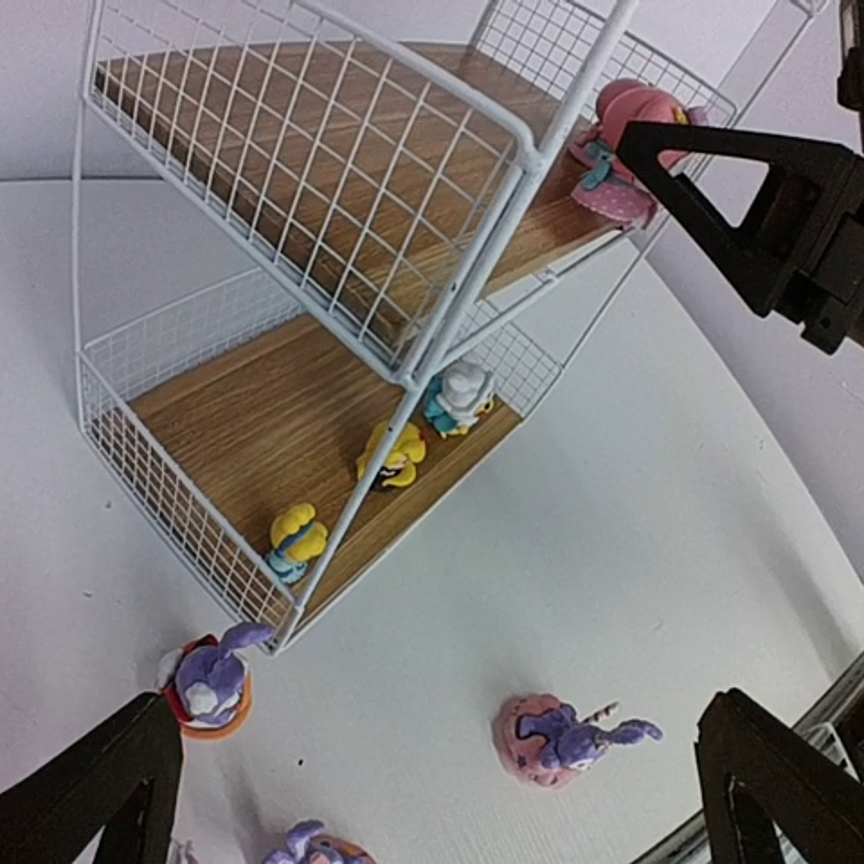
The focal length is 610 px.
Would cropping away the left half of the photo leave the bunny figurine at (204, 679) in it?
No

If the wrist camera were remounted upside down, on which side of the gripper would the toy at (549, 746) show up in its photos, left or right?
Left

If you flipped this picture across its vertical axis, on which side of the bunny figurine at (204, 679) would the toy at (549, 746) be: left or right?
Left

